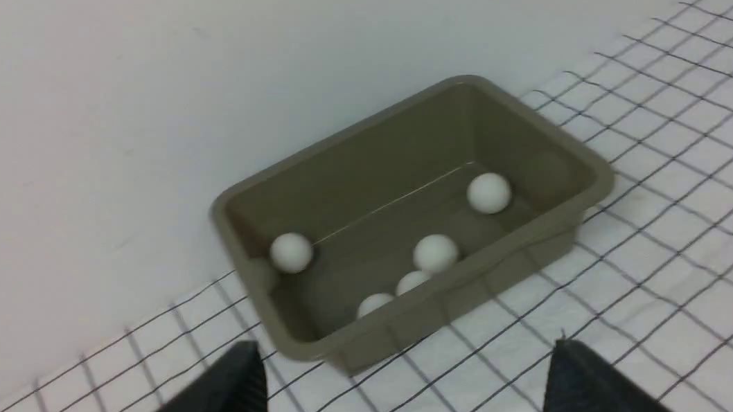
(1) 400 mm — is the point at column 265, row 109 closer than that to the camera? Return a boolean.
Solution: False
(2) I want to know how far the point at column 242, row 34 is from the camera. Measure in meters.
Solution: Maybe 0.514 m.
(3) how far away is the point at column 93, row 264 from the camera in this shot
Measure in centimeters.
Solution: I'd say 57.4 cm.
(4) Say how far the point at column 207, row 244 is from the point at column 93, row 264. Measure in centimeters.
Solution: Roughly 10.0 cm.
